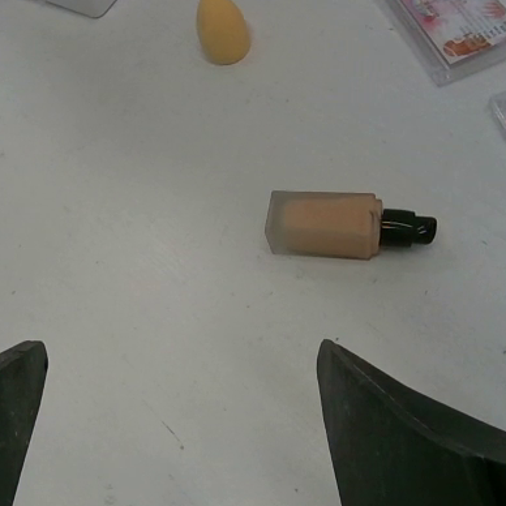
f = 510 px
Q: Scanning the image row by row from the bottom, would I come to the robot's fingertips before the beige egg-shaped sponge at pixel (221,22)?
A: Yes.
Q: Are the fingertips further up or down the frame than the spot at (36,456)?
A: The fingertips are further up in the frame.
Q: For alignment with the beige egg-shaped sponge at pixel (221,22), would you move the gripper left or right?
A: Right, that's it.
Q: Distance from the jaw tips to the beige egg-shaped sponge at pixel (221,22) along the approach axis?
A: About 34.0 cm, forward only.
